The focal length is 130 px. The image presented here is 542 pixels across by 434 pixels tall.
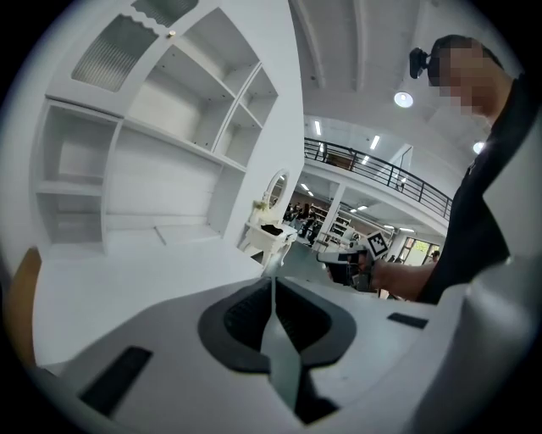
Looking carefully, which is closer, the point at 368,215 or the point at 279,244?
the point at 279,244

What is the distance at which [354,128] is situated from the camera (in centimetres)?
371.9

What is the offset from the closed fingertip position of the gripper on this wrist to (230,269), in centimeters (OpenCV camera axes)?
(-21.8, 21.6, 50.5)

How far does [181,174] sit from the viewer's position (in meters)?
0.66

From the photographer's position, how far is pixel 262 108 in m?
0.74

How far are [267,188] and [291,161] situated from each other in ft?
2.28

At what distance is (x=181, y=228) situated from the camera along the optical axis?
730 mm

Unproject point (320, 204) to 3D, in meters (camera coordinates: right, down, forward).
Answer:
(2.114, -0.568, 5.274)

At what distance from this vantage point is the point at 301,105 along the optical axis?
139.5 centimetres

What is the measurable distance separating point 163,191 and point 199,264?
1.539ft

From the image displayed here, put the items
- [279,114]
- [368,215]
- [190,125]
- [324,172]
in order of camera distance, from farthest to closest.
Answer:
[368,215] > [324,172] > [279,114] > [190,125]

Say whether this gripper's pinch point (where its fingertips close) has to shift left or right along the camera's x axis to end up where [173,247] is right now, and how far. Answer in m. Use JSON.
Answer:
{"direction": "left", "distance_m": 0.516}

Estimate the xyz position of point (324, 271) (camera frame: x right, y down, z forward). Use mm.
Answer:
(1309, 1325, 2866)

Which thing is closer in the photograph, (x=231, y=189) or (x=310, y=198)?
(x=231, y=189)

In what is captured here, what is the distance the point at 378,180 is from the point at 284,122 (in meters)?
3.87

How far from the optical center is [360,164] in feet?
11.62

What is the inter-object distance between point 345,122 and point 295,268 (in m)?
5.32

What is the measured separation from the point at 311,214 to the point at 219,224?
4.72 meters

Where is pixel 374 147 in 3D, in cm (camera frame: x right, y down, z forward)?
(406.6, -276.1, 383.2)

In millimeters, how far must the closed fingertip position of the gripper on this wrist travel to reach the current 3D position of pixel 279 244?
1480

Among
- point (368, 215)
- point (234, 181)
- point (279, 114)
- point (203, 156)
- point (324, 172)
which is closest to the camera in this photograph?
point (203, 156)

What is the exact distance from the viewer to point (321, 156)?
392.3 cm

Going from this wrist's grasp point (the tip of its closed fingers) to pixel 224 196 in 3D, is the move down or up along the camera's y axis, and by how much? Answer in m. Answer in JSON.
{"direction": "up", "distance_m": 0.209}

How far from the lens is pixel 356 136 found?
3.98 m

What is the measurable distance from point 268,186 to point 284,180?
0.41 metres

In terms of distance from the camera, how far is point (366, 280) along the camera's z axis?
253 millimetres

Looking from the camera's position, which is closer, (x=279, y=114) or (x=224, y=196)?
(x=224, y=196)
